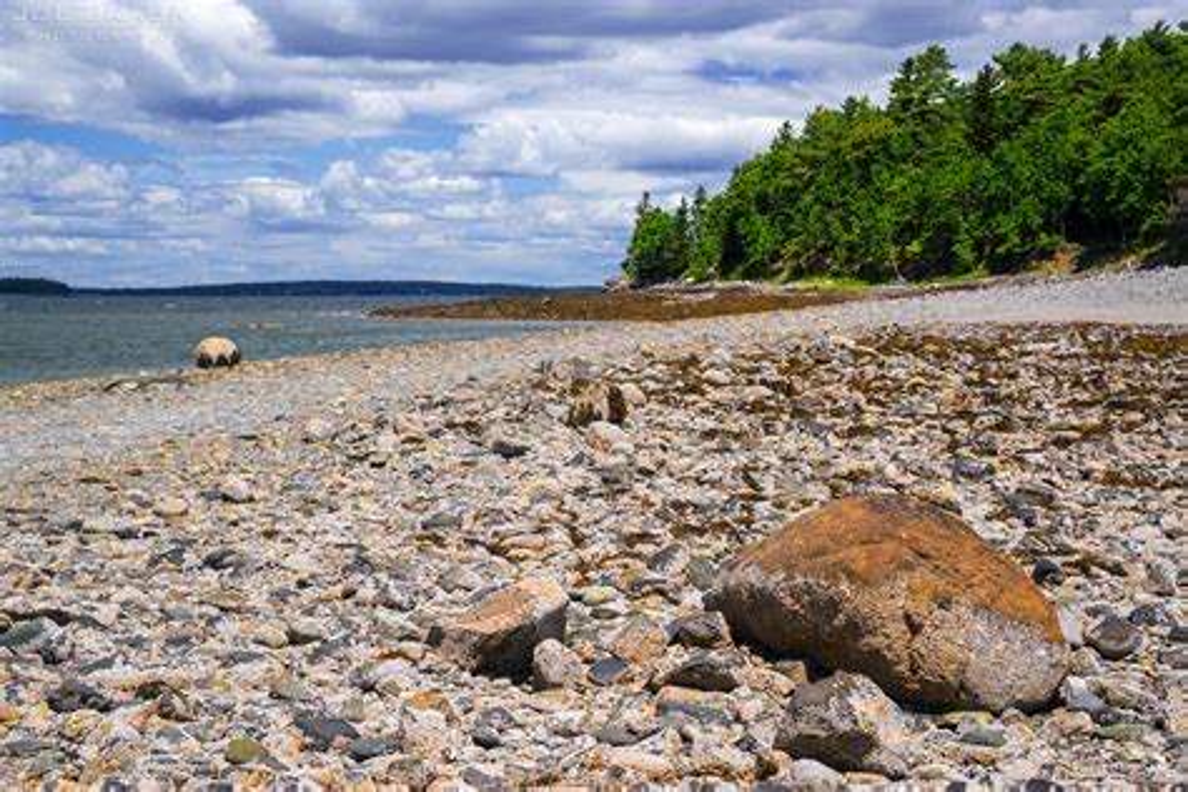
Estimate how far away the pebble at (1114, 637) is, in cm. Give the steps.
Edges: (1097, 622), (1134, 653)
Physical size: about 31.6 cm
Size in pixels = sqrt((1134 - 1097)^2 + (653 - 622)^2) = 48 px
Focal length: about 1120 px
Distance from the camera = focal length * physical size / size in pixels = 1120 * 31.6 / 48 = 737.3 cm
